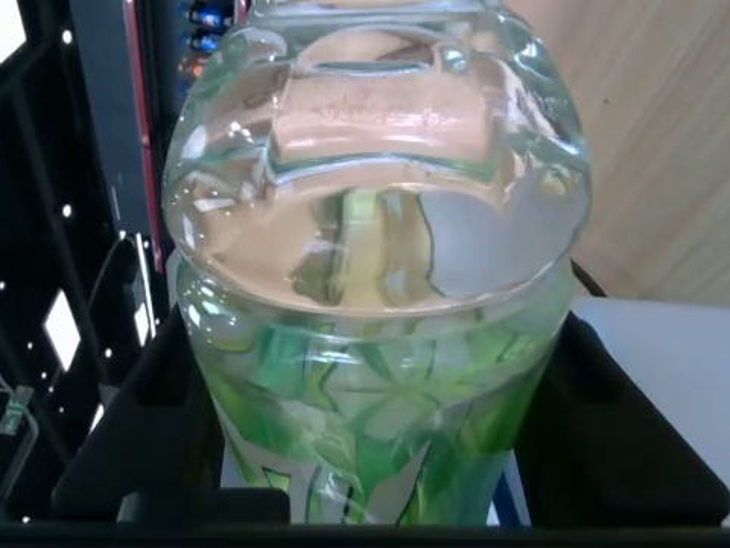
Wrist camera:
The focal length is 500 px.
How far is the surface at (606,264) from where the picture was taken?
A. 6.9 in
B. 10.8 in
B.
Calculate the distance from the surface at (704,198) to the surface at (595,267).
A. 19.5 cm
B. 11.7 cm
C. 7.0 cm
C.
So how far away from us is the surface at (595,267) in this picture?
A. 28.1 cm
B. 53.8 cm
A.
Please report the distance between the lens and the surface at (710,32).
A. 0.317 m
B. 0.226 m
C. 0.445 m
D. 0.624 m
B.
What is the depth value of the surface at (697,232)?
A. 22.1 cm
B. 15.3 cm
A.
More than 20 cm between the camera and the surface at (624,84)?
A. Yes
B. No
A.
